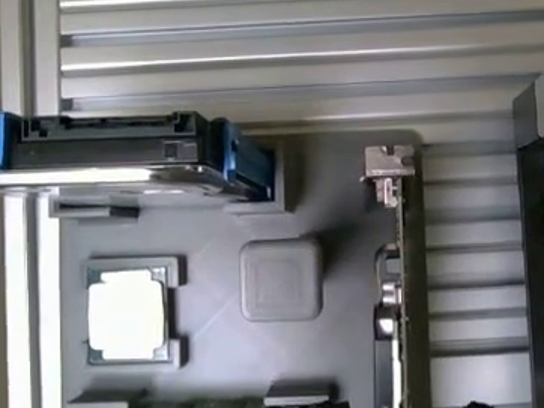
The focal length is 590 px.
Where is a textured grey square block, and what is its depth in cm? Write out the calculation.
Location: (280, 269)
Endpoints: (240, 281), (320, 279)
Size in the image = sqrt((320 - 240)^2 + (281 - 279)^2) = 80 px
Actual size: about 2.9 cm
Depth = focal length * actual size / size in the image = 590 * 2.9 / 80 = 21.4 cm
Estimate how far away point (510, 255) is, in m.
0.357
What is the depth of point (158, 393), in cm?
34.8
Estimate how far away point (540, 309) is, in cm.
33.9
